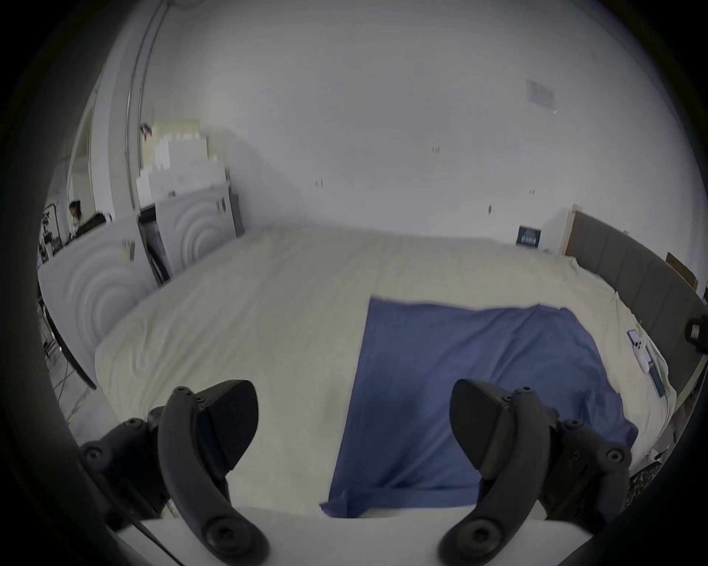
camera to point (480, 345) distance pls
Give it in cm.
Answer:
38.2
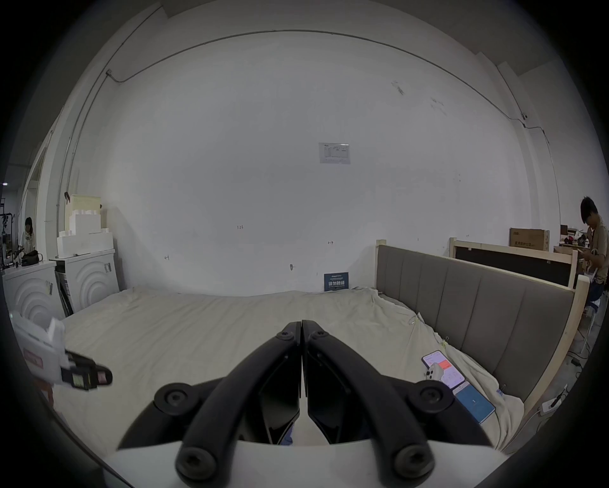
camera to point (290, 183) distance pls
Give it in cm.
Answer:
117.1
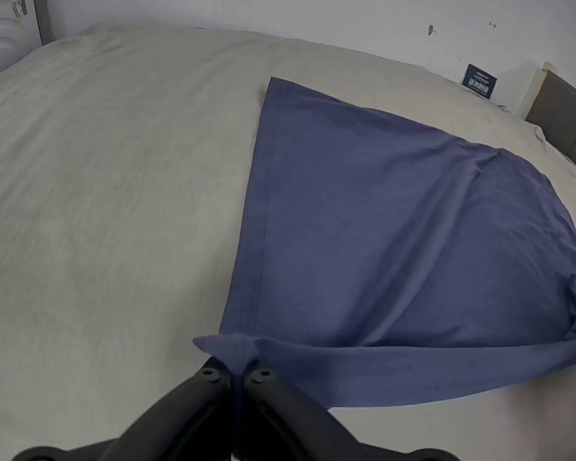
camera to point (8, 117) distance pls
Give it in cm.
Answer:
27.7
